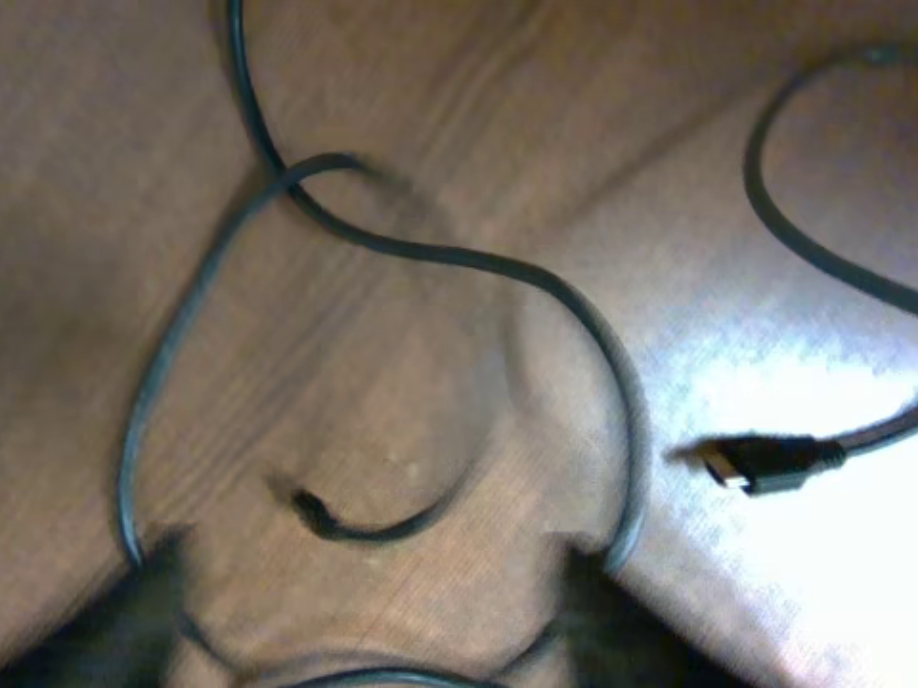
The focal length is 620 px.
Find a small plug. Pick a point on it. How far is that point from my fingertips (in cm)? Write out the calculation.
Where the fingertips would meet: pixel (376, 569), depth: about 9.5 cm
Small plug: pixel (758, 465), depth: about 23.5 cm
Ahead = object depth - fingertip depth = 23.5 - 9.5 = 14.0 cm
Right of the fingertips: about 14.5 cm
Down from the fingertips: about 1.3 cm
Straight-line distance = sqrt(ahead^2 + right^2 + down^2) = sqrt(14.0^2 + 14.5^2 + 1.3^2) = 20.2 cm
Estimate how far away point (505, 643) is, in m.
0.25
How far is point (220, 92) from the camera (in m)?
0.23
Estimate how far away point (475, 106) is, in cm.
23.3
